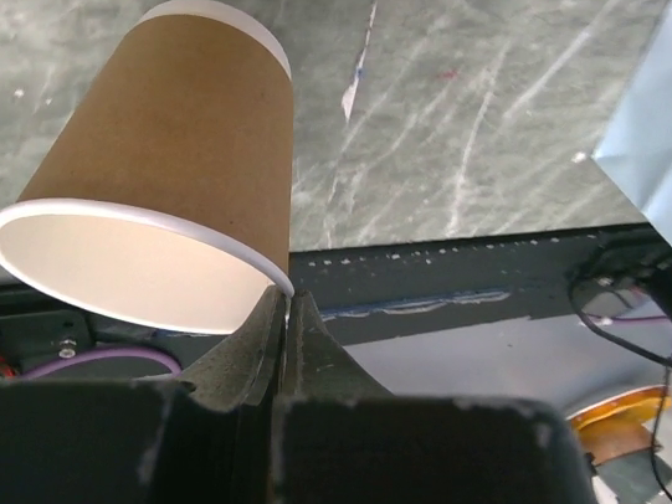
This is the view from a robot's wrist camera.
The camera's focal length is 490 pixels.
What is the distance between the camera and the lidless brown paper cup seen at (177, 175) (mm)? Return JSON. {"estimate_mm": 111}
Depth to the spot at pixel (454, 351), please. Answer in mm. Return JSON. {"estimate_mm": 514}
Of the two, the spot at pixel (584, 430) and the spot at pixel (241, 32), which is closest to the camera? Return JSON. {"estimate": "spot at pixel (241, 32)"}
